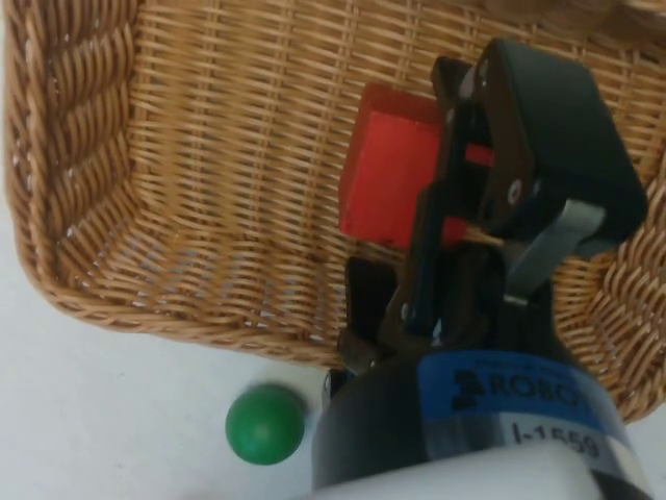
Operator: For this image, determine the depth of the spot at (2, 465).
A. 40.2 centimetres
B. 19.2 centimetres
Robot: A
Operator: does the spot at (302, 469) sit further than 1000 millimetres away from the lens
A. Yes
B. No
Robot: B
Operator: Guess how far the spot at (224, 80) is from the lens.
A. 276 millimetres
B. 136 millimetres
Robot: A
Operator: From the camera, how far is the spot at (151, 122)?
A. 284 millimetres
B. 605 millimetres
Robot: A
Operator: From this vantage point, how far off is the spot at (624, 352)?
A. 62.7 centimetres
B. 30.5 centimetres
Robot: B
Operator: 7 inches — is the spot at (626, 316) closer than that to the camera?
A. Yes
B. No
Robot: B
